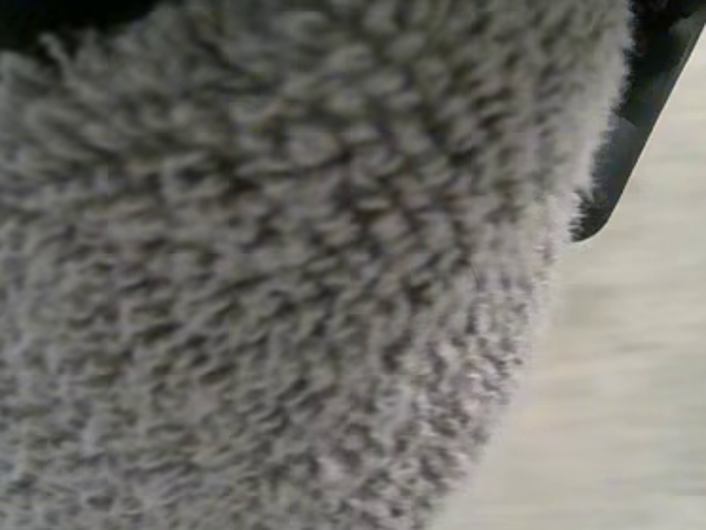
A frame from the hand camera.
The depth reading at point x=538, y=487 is 50.1cm.
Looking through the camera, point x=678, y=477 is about 48.7cm away.
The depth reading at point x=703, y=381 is 49.8cm.
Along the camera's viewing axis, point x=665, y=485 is 48.7cm out.
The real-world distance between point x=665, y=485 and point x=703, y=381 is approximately 7.2cm.
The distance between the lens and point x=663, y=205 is 53.1cm.
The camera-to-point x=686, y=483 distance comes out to 48.5cm.
